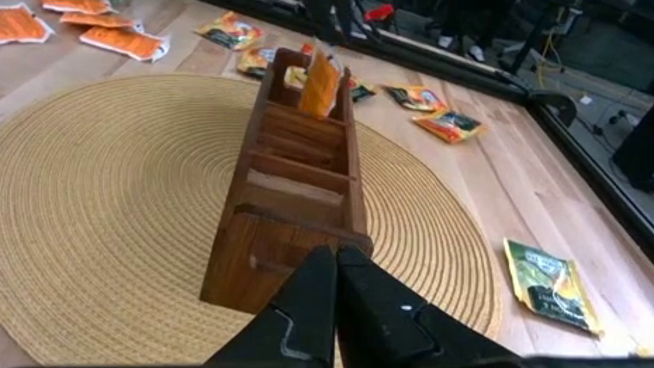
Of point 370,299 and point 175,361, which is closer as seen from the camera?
point 370,299

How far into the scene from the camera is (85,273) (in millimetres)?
226

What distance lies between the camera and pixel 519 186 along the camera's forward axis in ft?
1.629

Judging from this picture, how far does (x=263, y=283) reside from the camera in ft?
0.751

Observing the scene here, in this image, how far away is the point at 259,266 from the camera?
22.5 cm

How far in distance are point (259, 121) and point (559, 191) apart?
14.51 inches

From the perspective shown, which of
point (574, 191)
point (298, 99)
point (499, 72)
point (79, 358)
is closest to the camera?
point (79, 358)

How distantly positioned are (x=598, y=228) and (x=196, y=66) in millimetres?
446

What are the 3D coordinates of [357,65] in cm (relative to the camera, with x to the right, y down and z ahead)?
(4.3, -16.8, 65.4)

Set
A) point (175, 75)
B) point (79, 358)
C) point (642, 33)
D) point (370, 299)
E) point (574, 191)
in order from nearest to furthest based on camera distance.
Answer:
point (370, 299) → point (79, 358) → point (175, 75) → point (574, 191) → point (642, 33)

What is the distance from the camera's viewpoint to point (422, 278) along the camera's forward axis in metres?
0.312

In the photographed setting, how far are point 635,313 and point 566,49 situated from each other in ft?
17.218

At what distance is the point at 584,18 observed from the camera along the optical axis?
4.736 meters

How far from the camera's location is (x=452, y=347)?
6.1cm

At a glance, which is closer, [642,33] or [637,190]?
[637,190]

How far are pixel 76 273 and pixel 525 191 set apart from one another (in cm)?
42.8

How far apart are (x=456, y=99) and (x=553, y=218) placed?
26.9 centimetres

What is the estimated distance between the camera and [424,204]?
0.394m

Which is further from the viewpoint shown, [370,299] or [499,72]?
[499,72]

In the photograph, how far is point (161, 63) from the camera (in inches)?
17.91

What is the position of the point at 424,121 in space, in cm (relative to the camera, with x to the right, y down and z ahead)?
(11.3, -7.4, 54.7)

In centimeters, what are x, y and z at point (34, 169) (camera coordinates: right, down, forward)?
(-18.4, -0.9, 27.4)

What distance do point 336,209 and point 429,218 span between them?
121 mm
